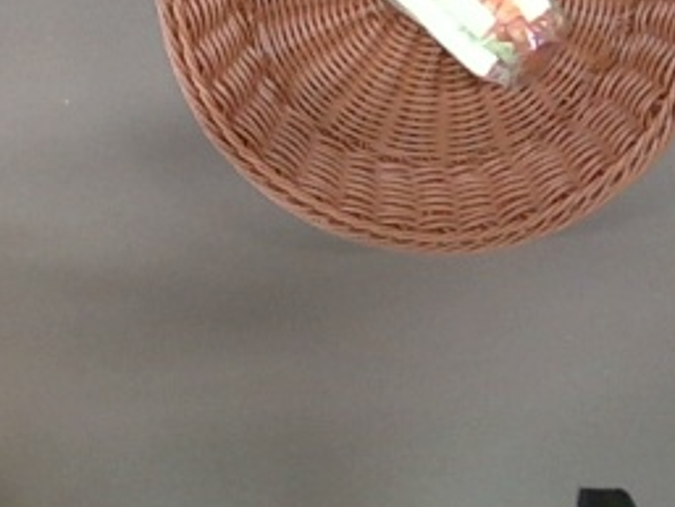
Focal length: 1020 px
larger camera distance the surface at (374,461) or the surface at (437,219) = the surface at (374,461)
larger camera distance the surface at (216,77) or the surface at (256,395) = the surface at (256,395)
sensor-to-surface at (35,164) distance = 62.5 cm
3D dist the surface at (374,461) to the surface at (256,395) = 8.9 cm
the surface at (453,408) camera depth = 66.1 cm
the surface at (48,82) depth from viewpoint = 60.6 cm
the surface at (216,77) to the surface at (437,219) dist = 14.6 cm
